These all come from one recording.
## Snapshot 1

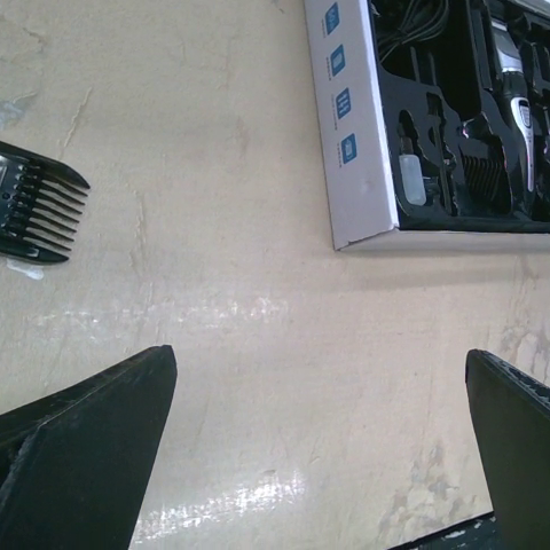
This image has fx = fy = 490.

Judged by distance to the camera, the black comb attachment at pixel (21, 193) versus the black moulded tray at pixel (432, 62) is closer.
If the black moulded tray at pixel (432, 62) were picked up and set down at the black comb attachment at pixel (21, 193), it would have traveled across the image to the left.
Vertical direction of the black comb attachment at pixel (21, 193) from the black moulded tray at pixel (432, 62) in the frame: down
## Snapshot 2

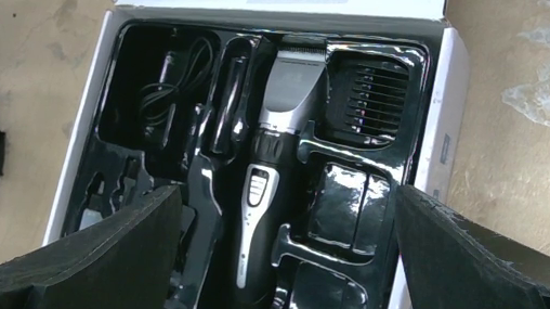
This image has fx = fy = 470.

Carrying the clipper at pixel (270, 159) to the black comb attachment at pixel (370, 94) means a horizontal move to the right in the frame.
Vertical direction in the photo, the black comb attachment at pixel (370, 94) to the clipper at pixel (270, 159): down.
